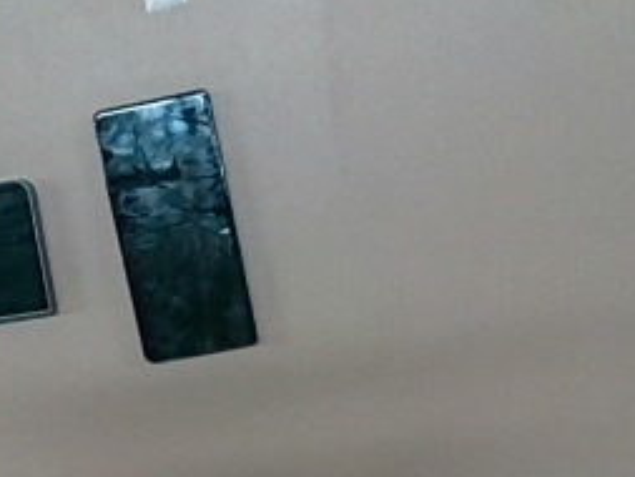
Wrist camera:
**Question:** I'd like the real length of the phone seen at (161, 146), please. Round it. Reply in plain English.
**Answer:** The span of the phone seen at (161, 146) along its longest direction is 0.16 m.

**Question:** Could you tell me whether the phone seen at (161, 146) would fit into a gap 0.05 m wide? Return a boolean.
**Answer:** False

